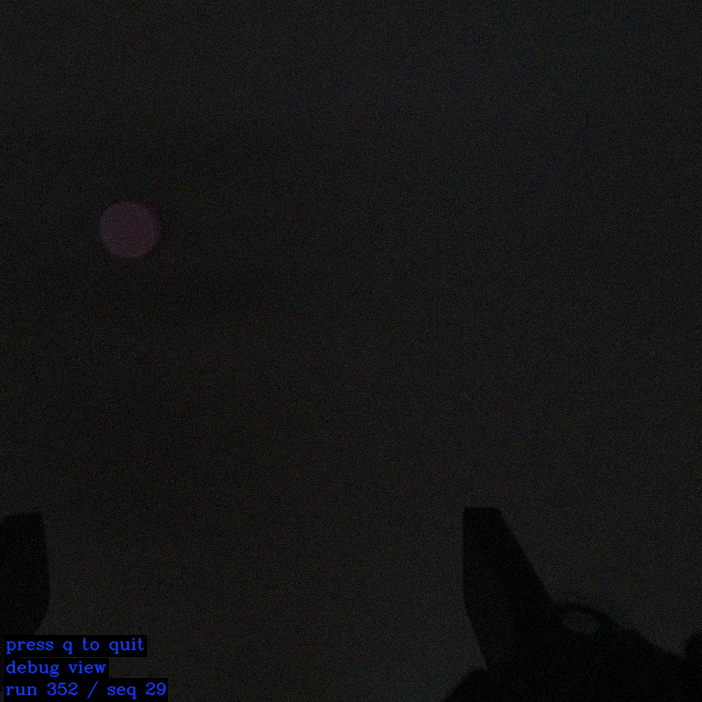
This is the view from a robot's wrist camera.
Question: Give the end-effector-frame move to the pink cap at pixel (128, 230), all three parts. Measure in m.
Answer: 0.107 m to the left, 0.042 m up, 0.321 m forward.

